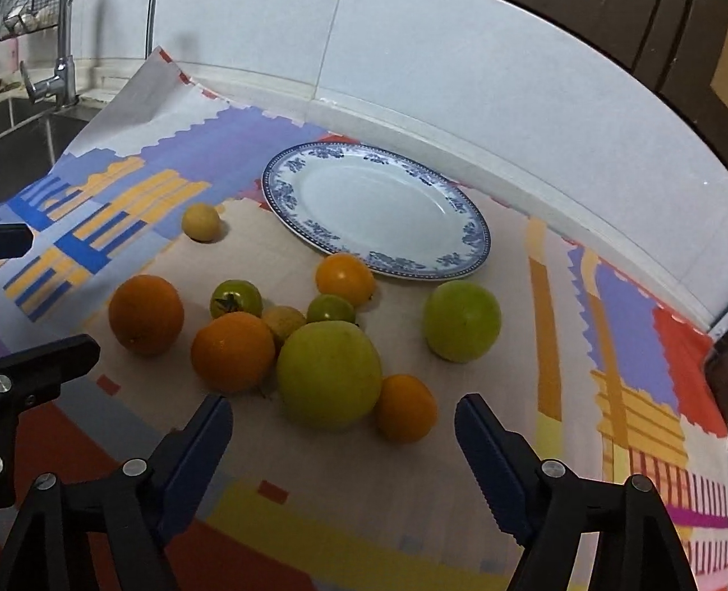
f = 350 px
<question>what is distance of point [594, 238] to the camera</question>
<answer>37.0 centimetres</answer>
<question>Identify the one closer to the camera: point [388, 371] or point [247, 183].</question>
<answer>Point [388, 371]</answer>
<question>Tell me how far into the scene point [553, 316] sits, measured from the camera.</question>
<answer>28.5 centimetres</answer>
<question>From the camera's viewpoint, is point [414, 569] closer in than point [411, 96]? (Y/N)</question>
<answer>Y</answer>
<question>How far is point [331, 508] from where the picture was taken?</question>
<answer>13.5 centimetres</answer>
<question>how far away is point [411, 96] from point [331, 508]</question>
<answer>40.9 centimetres</answer>
